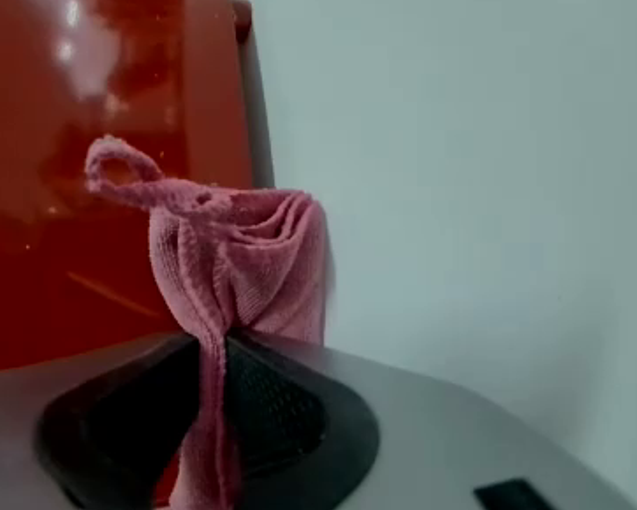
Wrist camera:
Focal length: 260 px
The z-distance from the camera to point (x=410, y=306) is 10.1 cm.
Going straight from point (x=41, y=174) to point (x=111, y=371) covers 7.9 cm.
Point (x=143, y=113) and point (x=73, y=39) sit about 5.1 cm from each other.
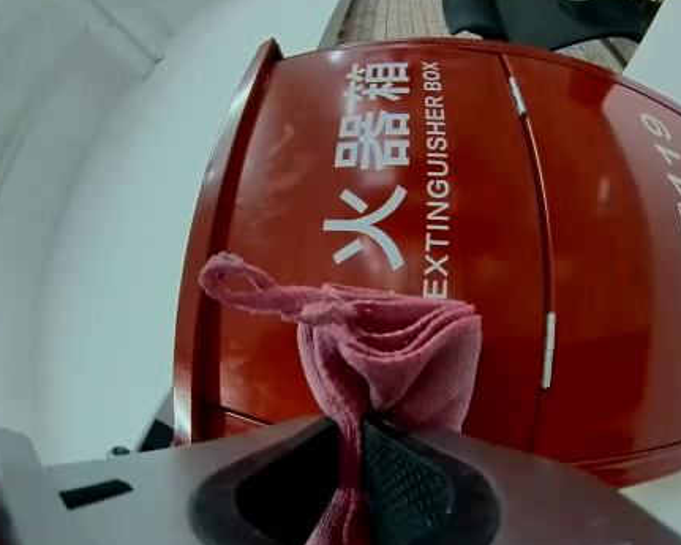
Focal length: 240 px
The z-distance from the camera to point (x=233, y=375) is 12.8 cm.
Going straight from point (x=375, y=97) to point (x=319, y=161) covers 6.3 cm.
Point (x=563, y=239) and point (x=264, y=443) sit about 16.6 cm from each other.
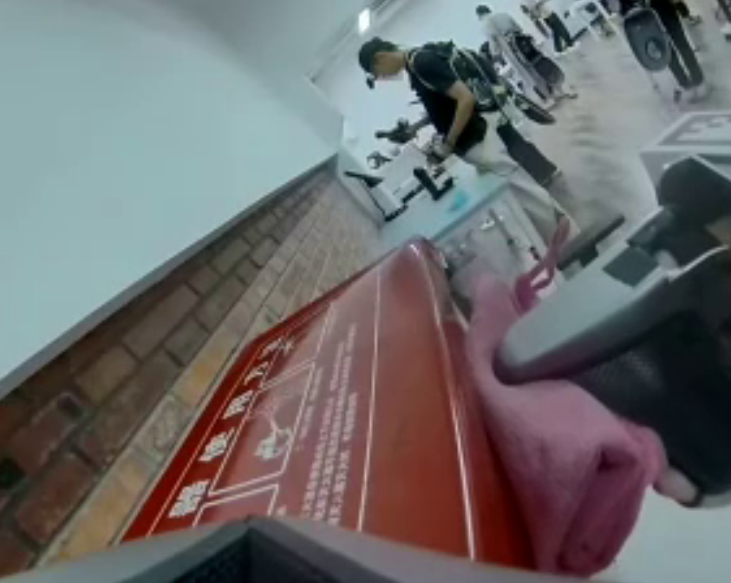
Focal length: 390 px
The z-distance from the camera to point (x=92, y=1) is 94.2 cm.
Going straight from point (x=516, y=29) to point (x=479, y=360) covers 507.3 cm.
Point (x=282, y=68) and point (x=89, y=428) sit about 331.3 cm from each other.
